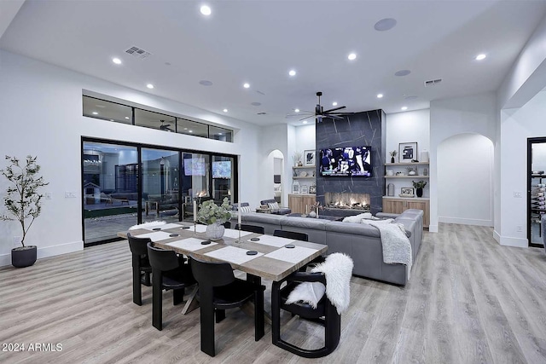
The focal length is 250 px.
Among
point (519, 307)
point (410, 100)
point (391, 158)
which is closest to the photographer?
point (519, 307)

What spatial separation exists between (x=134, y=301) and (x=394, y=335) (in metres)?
2.89

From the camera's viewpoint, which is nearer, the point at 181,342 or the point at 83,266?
the point at 181,342

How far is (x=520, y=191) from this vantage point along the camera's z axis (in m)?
5.42

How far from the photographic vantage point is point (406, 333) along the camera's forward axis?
244 centimetres

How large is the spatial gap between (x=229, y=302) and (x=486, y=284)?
367 centimetres

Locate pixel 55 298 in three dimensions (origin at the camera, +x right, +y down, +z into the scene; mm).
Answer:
(-2713, 1455, 3152)

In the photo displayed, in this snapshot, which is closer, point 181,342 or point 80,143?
point 181,342

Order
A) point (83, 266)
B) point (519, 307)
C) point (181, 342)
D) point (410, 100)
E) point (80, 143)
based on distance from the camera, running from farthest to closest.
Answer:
point (410, 100)
point (80, 143)
point (83, 266)
point (519, 307)
point (181, 342)

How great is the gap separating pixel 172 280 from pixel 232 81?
4.32 m

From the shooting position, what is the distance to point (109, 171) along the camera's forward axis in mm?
5887

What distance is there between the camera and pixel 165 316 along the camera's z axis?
2.75 m

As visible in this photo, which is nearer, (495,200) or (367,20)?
(367,20)

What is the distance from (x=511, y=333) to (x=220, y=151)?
25.2 feet

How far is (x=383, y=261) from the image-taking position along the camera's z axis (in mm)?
3555

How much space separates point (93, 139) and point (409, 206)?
828 centimetres

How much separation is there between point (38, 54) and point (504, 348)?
7.43m

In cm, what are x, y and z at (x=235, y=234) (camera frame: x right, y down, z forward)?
(-48, 67, 327)

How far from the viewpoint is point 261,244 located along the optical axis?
279 centimetres

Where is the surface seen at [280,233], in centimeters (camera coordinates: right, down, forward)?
(9, 66, 327)

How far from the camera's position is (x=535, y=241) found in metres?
5.34

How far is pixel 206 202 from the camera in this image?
3033 millimetres

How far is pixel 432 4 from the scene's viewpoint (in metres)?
3.08
